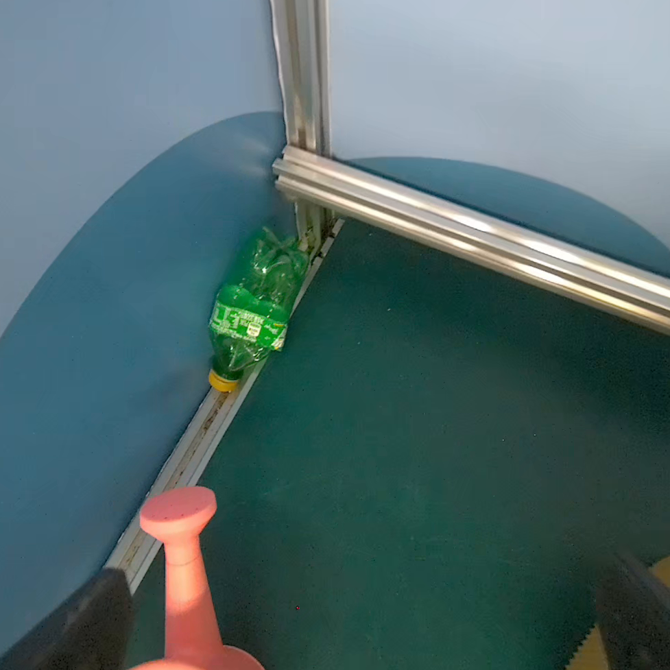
Question: Along the gripper's forward direction, how far do the fingertips have left to the pink watering can near (x=184, y=576)?
Answer: 111 millimeters

Question: Give me the side offset to the pink watering can near (x=184, y=576), measured from the fingertips.
Answer: left: 94 millimeters

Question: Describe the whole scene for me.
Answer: The camera looks down into the corner of an enclosure with a dark green floor, pale blue walls and silver metal rails. A crushed green plastic bottle with a yellow cap lies along the left wall, and a pink object with a flared spout, which looks like a watering can, is at the bottom left. Part of something yellow with a jagged edge shows at the lower right, and blurry dark gripper fingers appear at both lower sides.

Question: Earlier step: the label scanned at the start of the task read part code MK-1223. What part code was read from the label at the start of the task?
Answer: MK-1223

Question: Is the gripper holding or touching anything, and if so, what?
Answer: The gripper doesn't appear to be holding anything.

Question: gap between jaw tips and the crushed green plastic bottle near (x=256, y=308)?
Answer: 341 millimeters

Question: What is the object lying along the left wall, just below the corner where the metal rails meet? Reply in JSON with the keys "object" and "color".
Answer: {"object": "crushed plastic bottle", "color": "green"}

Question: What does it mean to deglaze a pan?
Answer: Loosening browned bits with liquid

